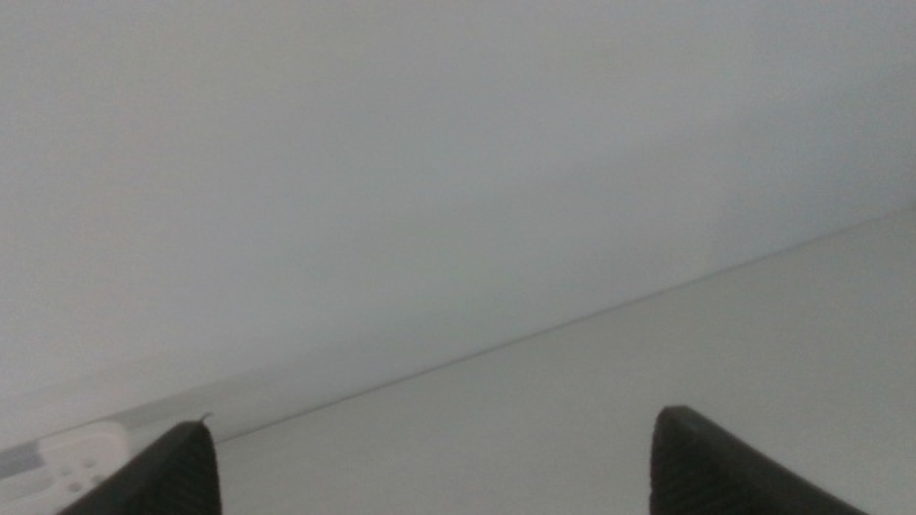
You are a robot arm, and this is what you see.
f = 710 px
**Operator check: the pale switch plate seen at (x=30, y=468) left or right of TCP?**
The side of the gripper that the pale switch plate seen at (x=30, y=468) is on is the left.

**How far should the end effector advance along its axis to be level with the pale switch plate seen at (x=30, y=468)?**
Projected onto the approach axis, the distance from the fingertips to the pale switch plate seen at (x=30, y=468) comes to 0.288 m.

